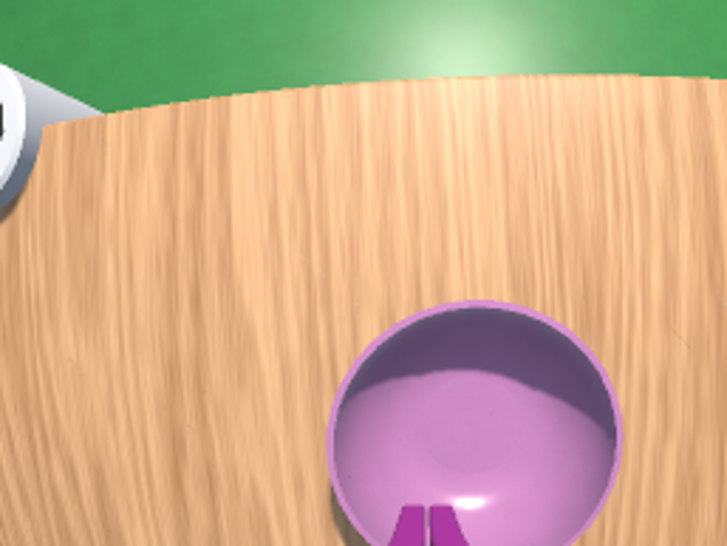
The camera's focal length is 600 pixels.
From where the picture was taken, pixel <420, 451> is about 283 mm away.
The estimated distance from pixel <550, 103> to the bowl at <476, 431> is 166 mm.
Ranking the bowl at <476, 431> and pixel <188, 80> by depth, the farther comes out as pixel <188, 80>.
